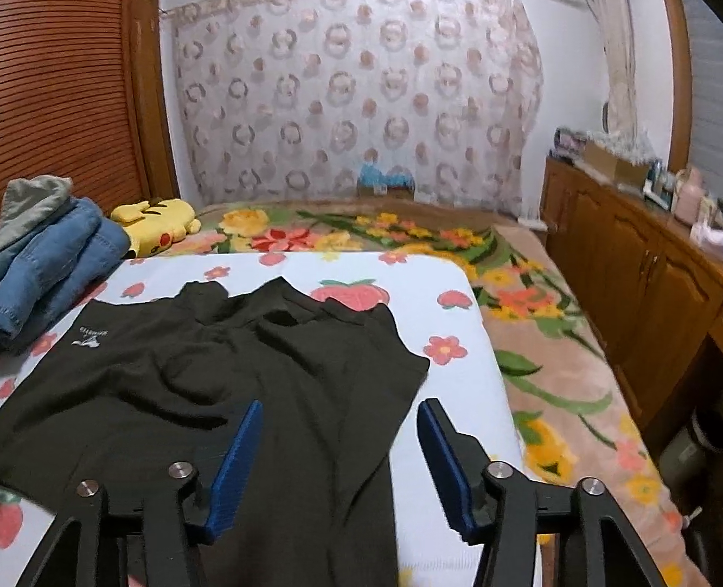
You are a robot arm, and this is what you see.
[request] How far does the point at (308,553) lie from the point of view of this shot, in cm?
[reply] 13.2 centimeters
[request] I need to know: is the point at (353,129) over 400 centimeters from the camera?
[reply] no
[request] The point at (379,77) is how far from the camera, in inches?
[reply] 64.4 inches
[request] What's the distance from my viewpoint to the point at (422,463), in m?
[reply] 0.186 meters
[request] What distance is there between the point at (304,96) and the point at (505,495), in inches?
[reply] 80.8 inches
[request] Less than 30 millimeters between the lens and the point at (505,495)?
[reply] no
